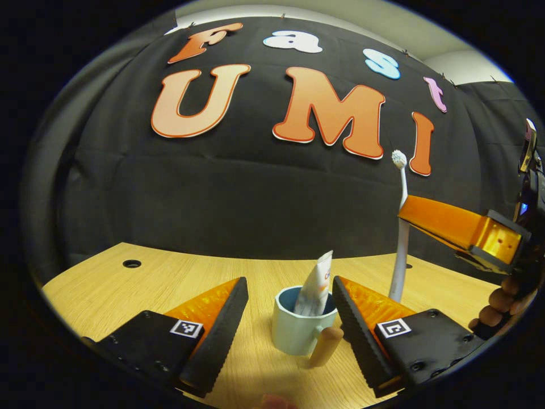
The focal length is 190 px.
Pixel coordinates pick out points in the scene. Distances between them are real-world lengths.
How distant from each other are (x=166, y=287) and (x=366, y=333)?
1.395 feet

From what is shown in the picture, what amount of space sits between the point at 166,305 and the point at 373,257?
708mm

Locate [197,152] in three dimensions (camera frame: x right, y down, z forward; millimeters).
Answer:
(-228, -176, 493)

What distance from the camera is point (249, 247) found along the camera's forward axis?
546mm

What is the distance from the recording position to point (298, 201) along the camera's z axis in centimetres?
53.7

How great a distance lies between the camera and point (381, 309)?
79 millimetres

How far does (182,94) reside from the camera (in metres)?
0.45

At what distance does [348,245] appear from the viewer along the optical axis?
1.884 feet

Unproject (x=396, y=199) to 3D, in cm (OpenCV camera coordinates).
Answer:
(46.4, -2.4, 56.8)

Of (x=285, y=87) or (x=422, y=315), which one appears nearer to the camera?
(x=422, y=315)

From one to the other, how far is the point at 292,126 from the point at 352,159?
0.23 m

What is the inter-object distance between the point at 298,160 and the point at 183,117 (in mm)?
406

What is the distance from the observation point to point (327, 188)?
0.54m

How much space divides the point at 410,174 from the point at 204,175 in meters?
0.75

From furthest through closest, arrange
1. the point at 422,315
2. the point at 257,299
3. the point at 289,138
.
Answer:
the point at 289,138, the point at 257,299, the point at 422,315

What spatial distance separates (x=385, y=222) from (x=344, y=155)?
31.7 cm

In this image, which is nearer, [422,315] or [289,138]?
[422,315]

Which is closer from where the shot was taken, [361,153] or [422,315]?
[422,315]

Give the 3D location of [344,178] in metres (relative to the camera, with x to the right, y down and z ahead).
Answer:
(0.230, -0.098, 0.542)

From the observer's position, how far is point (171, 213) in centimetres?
51.1

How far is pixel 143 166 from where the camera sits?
0.48 meters

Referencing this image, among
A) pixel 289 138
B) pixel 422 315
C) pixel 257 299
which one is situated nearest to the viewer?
pixel 422 315

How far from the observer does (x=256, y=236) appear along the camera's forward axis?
1.776 feet
